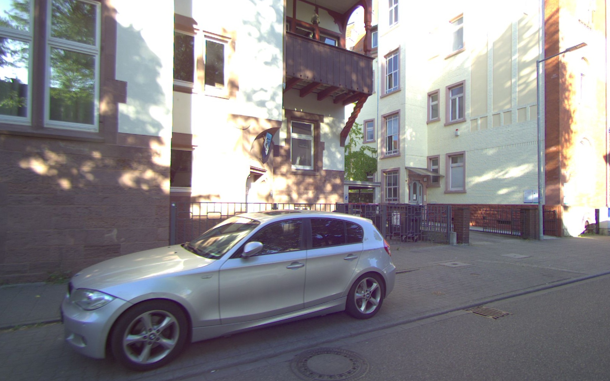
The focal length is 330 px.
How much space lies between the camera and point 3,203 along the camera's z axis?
215 inches

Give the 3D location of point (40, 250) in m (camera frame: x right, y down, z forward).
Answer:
(-4.49, 0.98, 5.67)

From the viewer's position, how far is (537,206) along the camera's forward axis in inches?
517

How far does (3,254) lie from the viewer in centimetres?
542

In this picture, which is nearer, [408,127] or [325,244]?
[325,244]

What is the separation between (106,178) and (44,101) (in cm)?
165

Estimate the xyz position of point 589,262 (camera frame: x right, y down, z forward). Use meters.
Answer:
(7.28, 1.77, 8.20)

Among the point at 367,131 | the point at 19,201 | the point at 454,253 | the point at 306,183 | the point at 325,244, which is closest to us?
the point at 325,244

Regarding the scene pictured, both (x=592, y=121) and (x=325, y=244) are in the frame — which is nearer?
(x=325, y=244)

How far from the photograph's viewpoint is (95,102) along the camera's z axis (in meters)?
6.18

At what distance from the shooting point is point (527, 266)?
7.39 metres

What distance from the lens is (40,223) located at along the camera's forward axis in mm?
5671

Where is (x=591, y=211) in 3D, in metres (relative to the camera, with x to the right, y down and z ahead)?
(14.54, 1.03, 16.28)

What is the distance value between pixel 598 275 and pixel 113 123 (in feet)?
34.1

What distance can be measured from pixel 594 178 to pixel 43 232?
22.4m

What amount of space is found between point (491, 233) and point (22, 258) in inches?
588

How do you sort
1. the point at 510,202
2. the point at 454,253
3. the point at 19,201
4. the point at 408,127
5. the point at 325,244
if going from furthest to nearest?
the point at 408,127, the point at 510,202, the point at 454,253, the point at 19,201, the point at 325,244

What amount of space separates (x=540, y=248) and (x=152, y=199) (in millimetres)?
11017

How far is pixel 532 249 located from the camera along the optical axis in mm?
9892

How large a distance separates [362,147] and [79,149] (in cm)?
2434

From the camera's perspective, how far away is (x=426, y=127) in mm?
21140

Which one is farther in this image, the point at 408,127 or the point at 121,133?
the point at 408,127

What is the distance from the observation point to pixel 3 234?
214 inches
